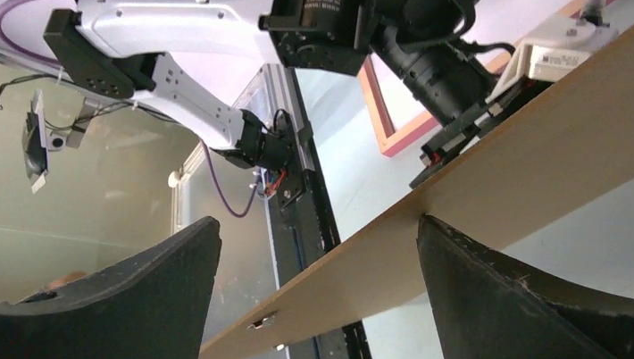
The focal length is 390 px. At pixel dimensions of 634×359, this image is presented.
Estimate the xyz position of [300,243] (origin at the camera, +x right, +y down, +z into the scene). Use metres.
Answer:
(-0.027, 0.105, 0.637)

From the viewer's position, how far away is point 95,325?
67 mm

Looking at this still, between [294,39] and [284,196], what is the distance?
0.42 metres

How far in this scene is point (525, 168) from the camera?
5.31 inches

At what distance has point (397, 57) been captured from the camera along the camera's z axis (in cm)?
31.4

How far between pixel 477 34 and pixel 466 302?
0.46 m

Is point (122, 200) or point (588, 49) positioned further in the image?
point (122, 200)

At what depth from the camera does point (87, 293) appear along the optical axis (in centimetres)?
7.3

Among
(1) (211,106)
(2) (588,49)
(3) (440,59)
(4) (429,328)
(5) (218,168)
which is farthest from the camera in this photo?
(5) (218,168)

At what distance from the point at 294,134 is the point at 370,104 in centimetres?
19.6

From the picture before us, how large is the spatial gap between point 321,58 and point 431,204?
0.21 meters

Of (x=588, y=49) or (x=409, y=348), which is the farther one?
(x=409, y=348)

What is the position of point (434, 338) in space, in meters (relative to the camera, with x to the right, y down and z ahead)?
(0.127, 0.172, 0.415)

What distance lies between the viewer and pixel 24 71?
796mm

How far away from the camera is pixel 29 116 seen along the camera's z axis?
0.85 m

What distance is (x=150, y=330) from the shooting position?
0.09m

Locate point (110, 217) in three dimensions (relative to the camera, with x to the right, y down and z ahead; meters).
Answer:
(-0.929, 0.170, 1.724)

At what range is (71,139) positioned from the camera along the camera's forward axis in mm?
982

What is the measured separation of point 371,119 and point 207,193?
0.57m

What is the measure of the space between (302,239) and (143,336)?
1.818 ft

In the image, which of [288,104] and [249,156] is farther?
[288,104]

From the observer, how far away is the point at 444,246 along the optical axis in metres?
0.12

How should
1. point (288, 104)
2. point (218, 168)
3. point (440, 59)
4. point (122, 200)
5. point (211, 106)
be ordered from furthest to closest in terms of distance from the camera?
1. point (122, 200)
2. point (218, 168)
3. point (288, 104)
4. point (211, 106)
5. point (440, 59)
